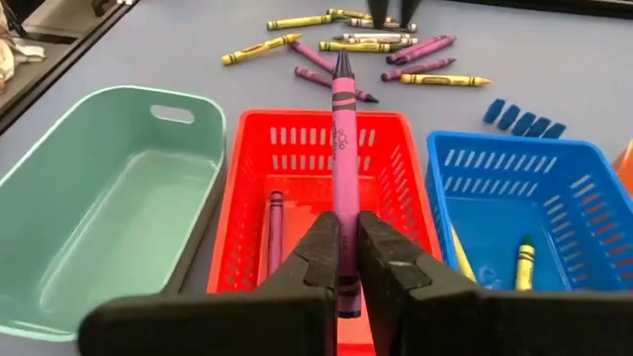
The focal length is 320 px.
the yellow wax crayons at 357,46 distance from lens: 14.0 inches
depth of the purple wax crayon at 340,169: 4.0 inches
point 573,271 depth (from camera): 8.2 inches
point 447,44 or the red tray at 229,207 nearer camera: the red tray at 229,207
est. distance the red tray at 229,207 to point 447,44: 13.0 inches
